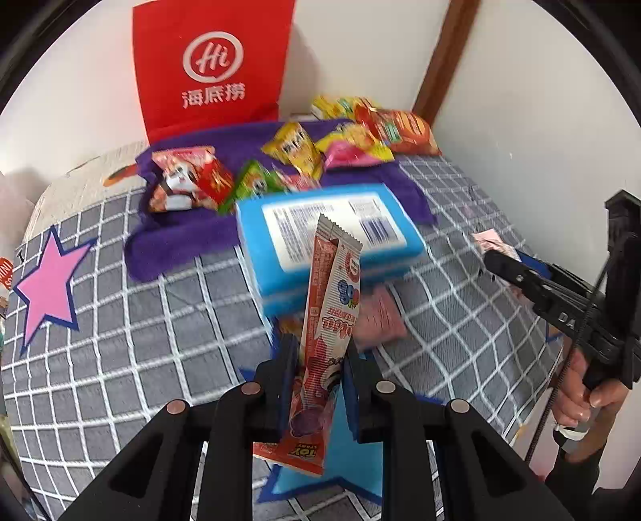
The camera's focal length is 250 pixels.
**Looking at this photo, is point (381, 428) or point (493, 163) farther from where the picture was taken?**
Point (493, 163) lies farther out.

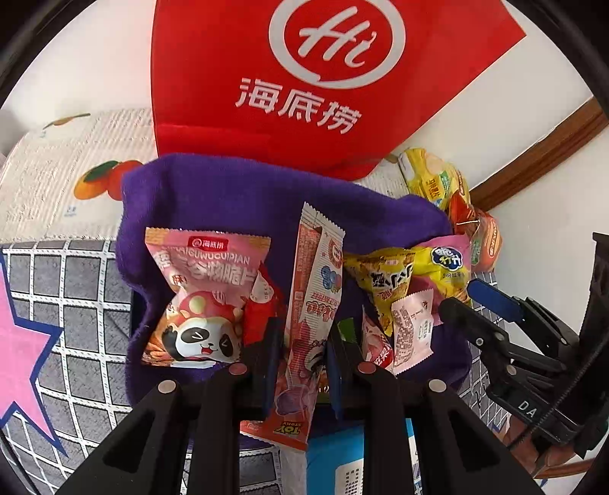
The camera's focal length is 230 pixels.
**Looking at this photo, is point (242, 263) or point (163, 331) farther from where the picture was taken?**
Point (242, 263) lies farther out.

